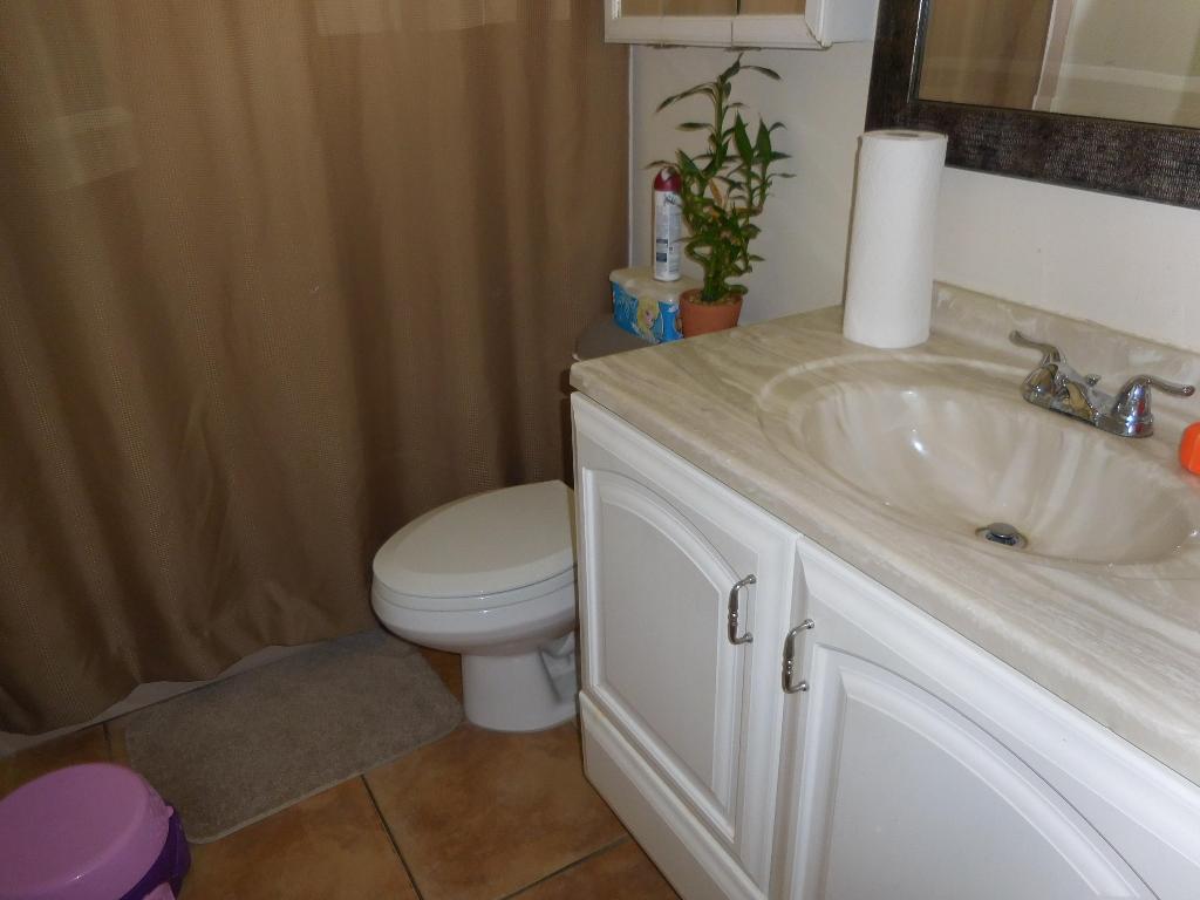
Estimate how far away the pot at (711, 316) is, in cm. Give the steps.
Edges: (679, 313), (740, 313)
Real size: about 11.4 cm
Size in the image = 740 - 679 = 61 px
Focal length: about 870 px
Distance = focal length * real size / size in the image = 870 * 11.4 / 61 = 162.6 cm
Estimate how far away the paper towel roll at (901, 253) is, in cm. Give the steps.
Edges: (903, 130), (884, 349)
Real size: about 30.9 cm
Size in the image = sqrt((903 - 884)^2 + (349 - 130)^2) = 220 px
Distance = focal length * real size / size in the image = 870 * 30.9 / 220 = 122.2 cm
